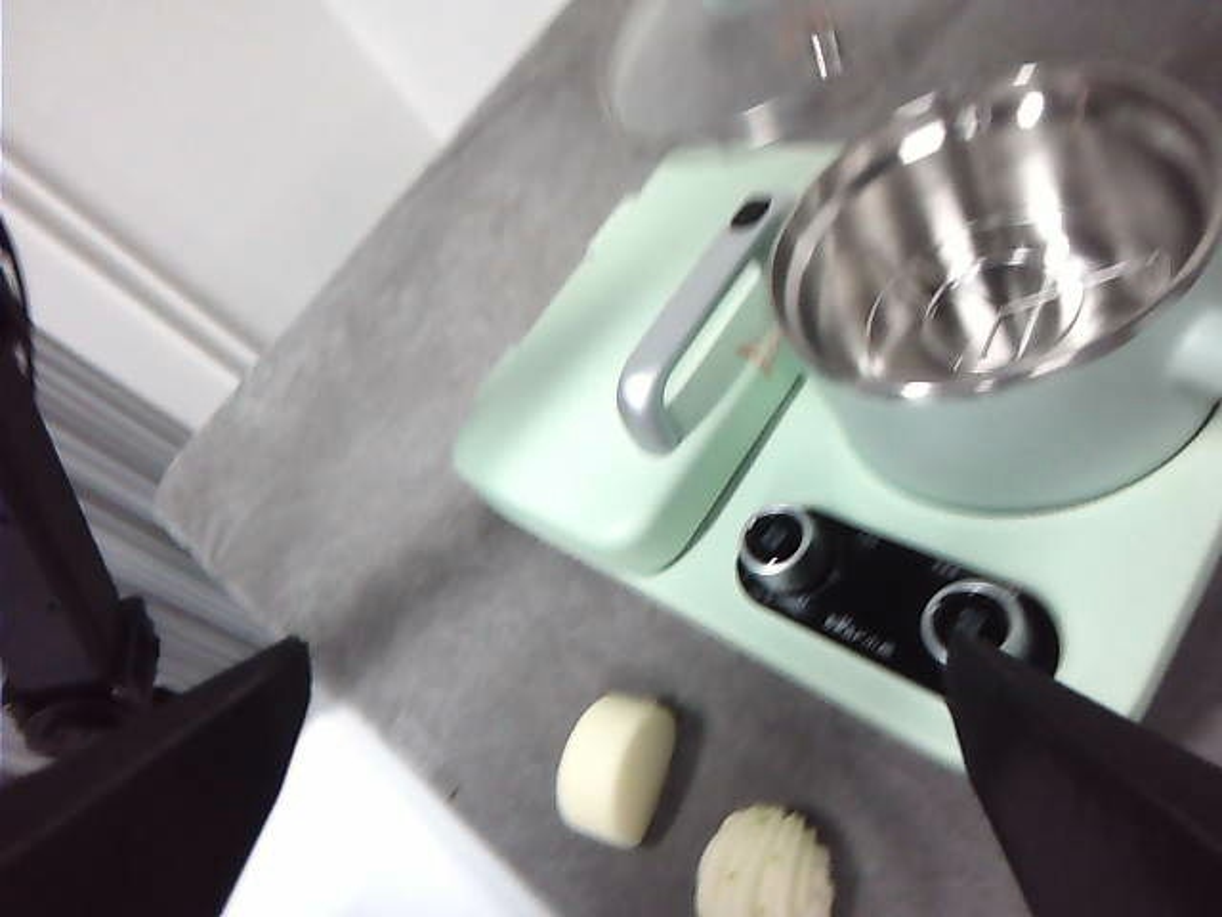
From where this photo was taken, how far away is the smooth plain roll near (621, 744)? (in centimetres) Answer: about 38.1 centimetres
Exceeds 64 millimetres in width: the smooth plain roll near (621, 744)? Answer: no
